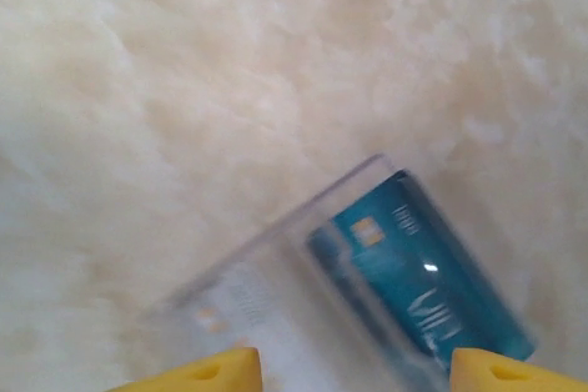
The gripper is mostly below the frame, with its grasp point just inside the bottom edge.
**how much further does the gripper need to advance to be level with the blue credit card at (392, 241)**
9.7 cm

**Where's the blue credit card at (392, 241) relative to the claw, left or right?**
right

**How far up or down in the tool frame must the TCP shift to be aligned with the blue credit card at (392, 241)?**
3.1 cm down

